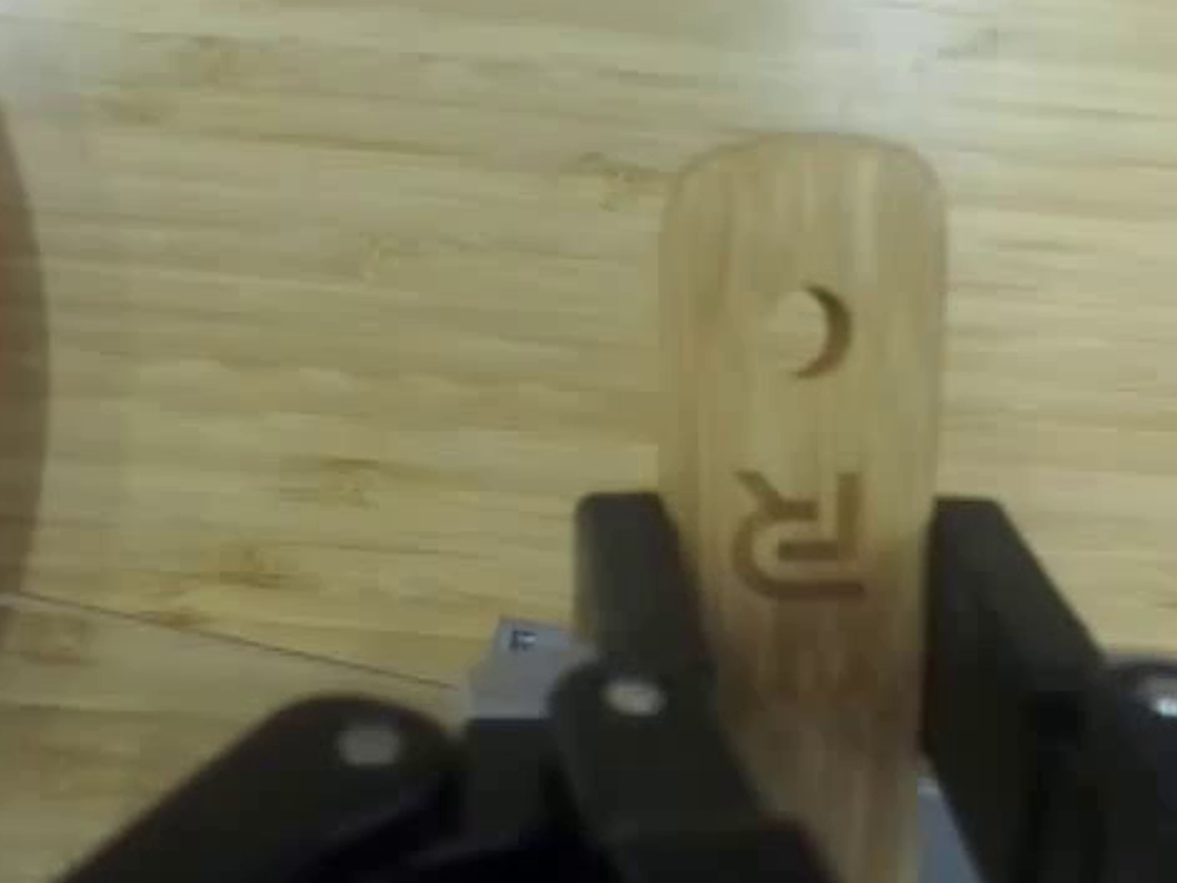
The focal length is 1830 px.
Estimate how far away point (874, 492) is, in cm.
15.8
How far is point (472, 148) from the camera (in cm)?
31.6
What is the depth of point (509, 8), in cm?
31.5
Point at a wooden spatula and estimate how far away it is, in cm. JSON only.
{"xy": [804, 240], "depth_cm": 15.4}
